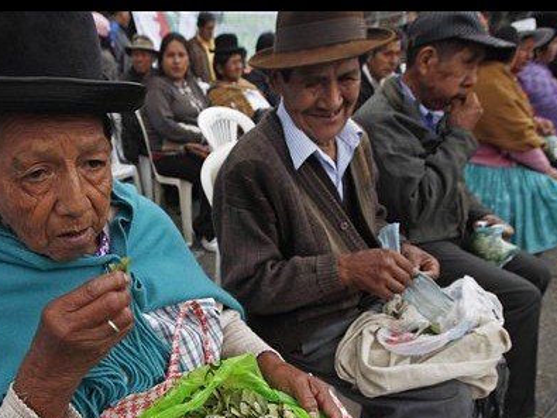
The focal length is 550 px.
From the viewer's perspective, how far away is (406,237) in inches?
108

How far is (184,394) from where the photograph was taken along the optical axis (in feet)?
4.04

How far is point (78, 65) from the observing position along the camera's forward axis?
1.29m

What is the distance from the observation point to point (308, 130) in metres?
2.16

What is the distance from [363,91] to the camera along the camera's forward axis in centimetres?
450

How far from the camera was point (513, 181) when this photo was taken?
11.7 feet

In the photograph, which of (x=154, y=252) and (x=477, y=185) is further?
(x=477, y=185)

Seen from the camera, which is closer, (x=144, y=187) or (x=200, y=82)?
(x=144, y=187)

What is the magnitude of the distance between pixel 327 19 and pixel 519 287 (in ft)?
4.96

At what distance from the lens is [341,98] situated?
2171mm

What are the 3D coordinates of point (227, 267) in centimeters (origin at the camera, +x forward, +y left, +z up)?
(204, 19, -22)

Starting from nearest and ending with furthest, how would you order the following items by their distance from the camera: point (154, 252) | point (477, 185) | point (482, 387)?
1. point (154, 252)
2. point (482, 387)
3. point (477, 185)

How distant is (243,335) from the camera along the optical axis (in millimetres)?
1743

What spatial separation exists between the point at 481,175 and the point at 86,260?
2918 mm

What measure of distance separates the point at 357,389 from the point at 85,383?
1045 millimetres

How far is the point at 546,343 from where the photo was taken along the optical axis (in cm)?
367

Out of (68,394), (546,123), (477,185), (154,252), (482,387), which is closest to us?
(68,394)

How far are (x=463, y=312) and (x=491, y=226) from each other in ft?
3.95

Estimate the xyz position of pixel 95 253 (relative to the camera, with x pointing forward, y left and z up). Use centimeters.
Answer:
(145, 50, -12)

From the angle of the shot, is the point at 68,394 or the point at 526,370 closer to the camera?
the point at 68,394

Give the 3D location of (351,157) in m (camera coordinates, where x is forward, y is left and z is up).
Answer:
(2.34, -0.30, 0.21)

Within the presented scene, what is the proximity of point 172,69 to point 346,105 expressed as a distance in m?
3.95

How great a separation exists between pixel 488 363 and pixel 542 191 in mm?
1991
